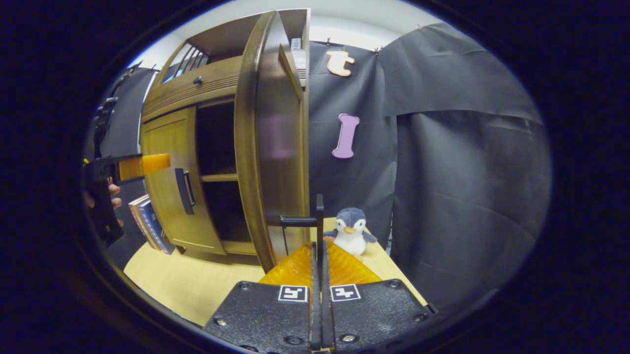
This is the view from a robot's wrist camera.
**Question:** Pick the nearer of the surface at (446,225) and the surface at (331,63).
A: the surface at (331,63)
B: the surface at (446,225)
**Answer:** B

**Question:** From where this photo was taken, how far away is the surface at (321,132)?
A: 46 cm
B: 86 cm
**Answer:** B

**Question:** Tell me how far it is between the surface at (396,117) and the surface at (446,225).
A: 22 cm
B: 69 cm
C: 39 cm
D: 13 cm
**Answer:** B

